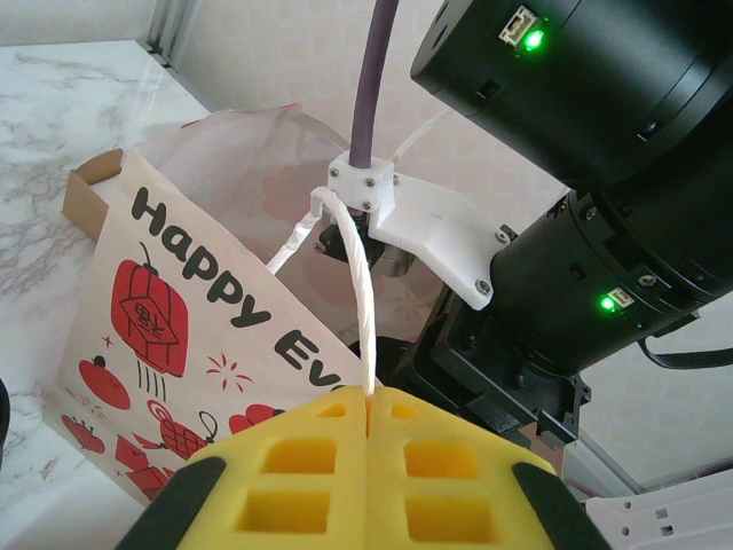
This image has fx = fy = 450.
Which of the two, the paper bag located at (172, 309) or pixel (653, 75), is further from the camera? Of the paper bag located at (172, 309) and pixel (653, 75), the one sitting further away is the paper bag located at (172, 309).
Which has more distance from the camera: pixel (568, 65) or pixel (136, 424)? Between pixel (136, 424) and pixel (568, 65), the more distant from the lens is pixel (136, 424).
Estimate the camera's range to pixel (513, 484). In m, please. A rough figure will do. Relative to the camera, pixel (513, 484) sits at a depth of 0.06m.
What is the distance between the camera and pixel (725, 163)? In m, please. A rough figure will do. Seen from the camera, pixel (725, 163) lies at a depth of 0.11m.
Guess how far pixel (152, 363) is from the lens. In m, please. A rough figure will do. The distance from the camera to pixel (152, 363) is 0.21m.
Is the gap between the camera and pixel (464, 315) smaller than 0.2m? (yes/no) yes
